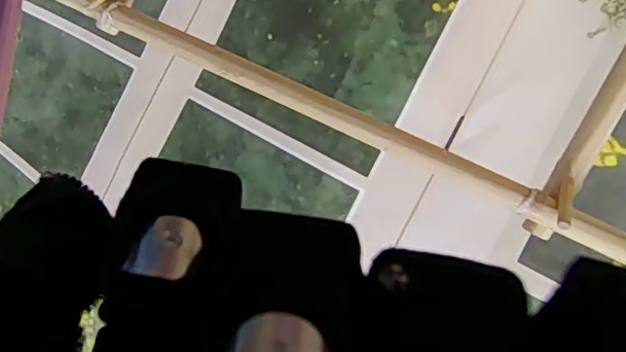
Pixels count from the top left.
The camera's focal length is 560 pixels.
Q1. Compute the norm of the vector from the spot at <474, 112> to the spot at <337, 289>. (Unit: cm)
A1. Approx. 42.8 centimetres

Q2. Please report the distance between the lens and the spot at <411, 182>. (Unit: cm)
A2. Approx. 50.9 centimetres

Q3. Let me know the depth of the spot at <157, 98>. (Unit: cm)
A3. Approx. 61.6 centimetres

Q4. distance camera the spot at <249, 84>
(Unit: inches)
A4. Approx. 13.3 inches

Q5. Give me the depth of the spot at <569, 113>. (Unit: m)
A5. Approx. 0.481 metres

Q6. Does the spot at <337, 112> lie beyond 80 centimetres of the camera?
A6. No

